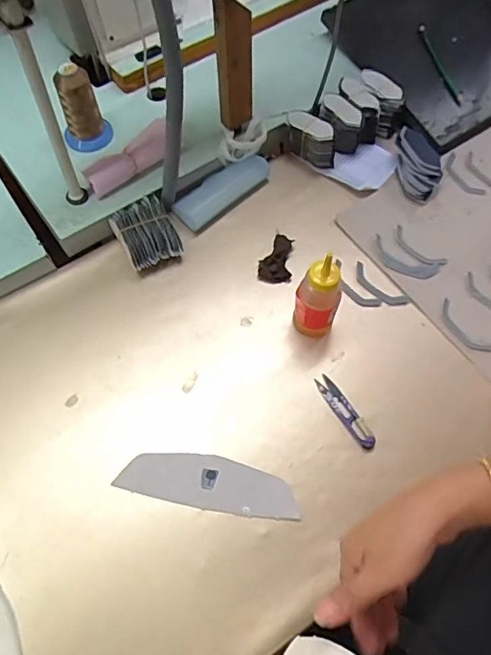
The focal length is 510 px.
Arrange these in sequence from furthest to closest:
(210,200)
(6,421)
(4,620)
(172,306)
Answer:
(210,200) > (172,306) > (6,421) > (4,620)

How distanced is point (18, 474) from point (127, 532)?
5.53 inches

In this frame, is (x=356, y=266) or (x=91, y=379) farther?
(x=356, y=266)

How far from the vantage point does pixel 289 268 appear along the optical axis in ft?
2.28

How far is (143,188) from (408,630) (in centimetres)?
60.0

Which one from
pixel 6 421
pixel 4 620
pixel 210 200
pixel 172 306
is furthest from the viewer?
pixel 210 200

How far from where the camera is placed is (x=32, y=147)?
733 mm

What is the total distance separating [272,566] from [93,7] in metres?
0.79

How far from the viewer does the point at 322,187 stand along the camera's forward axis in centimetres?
75.8

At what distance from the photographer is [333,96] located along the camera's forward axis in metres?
0.76

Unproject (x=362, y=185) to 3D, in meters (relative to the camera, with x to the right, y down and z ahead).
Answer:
(0.175, -0.213, 0.764)

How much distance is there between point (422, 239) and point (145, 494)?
19.37 inches

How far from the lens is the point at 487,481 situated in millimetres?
352

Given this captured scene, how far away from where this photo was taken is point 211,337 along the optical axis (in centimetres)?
64.7

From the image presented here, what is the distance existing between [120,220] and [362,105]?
0.39m

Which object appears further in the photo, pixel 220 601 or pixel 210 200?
pixel 210 200

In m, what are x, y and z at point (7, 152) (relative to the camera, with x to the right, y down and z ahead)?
(-0.349, -0.256, 0.750)

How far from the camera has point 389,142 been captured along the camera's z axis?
802 mm

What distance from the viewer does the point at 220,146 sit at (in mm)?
744

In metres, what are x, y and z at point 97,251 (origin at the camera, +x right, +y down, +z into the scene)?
(-0.206, -0.105, 0.708)

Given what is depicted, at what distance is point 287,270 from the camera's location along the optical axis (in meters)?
0.69

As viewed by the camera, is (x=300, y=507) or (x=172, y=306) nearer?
(x=300, y=507)

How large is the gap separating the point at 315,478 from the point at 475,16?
78.1cm
